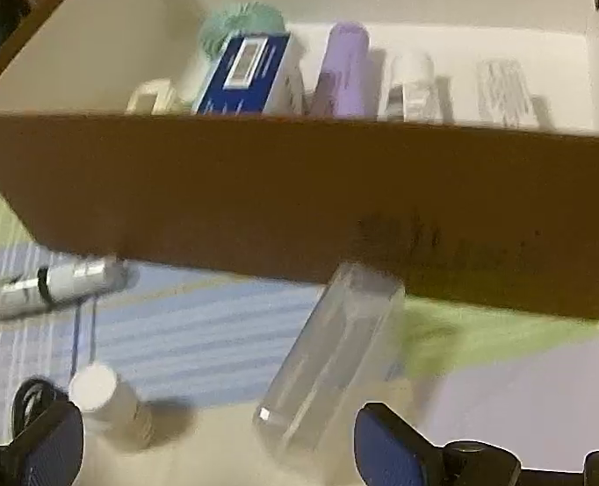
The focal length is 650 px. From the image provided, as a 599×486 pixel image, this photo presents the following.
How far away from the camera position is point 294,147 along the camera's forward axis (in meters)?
0.26

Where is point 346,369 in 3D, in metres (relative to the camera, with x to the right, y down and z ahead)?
(0.019, 0.049, 0.251)

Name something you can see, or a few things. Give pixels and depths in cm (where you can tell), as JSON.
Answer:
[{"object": "white-capped bottle", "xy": [111, 398], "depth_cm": 27.1}, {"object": "brown box", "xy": [309, 214], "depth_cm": 29.5}, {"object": "clear plastic case", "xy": [331, 359]}, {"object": "small dark spray bottle", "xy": [54, 286], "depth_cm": 35.7}, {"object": "blue carton", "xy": [248, 74], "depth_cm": 36.3}]

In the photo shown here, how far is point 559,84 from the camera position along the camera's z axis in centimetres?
40.6

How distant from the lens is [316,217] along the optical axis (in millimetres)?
295

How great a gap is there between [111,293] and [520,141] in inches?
9.60

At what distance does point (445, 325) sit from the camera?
0.32 meters

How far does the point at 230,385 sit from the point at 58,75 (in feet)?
0.75

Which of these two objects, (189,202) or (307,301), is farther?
(307,301)

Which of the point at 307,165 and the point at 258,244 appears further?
the point at 258,244

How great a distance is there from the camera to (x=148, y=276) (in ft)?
1.21

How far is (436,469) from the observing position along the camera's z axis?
9.6 centimetres

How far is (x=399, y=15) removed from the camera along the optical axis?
467 mm

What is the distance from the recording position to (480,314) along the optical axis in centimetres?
31.5

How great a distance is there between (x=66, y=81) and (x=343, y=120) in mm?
236

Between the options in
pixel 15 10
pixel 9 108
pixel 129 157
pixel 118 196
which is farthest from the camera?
pixel 15 10

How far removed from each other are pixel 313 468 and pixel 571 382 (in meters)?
0.12

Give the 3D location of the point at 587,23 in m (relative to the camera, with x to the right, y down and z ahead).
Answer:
(0.207, -0.154, 0.417)
